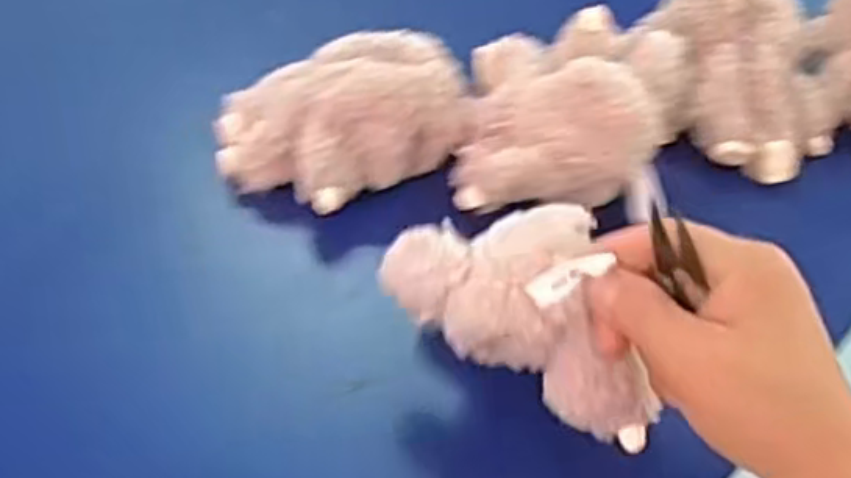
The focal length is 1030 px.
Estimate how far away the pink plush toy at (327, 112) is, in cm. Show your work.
Endpoints: (218, 172), (464, 70)
Actual span: about 14.1 cm
Span in pixels = sqrt((464 - 218)^2 + (172 - 70)^2) = 266 px
Distance from the camera = focal length * actual span / span in pixels = 1030 * 14.1 / 266 = 54.6 cm
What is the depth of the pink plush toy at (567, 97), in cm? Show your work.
Endpoints: (472, 114), (679, 114)
Actual span: about 11.1 cm
Span in pixels = 679 - 472 = 207 px
Distance from the camera = focal length * actual span / span in pixels = 1030 * 11.1 / 207 = 55.2 cm
